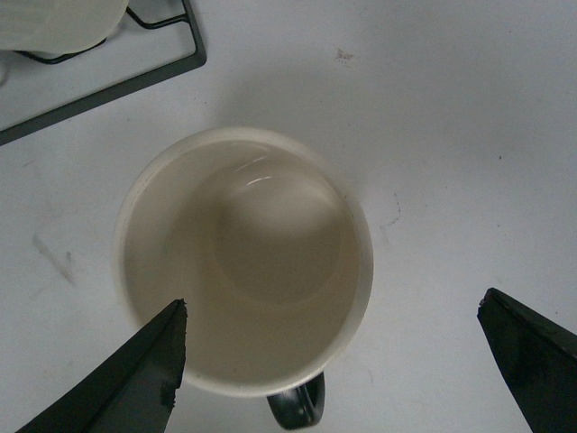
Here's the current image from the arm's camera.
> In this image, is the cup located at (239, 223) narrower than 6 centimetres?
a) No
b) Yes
a) No
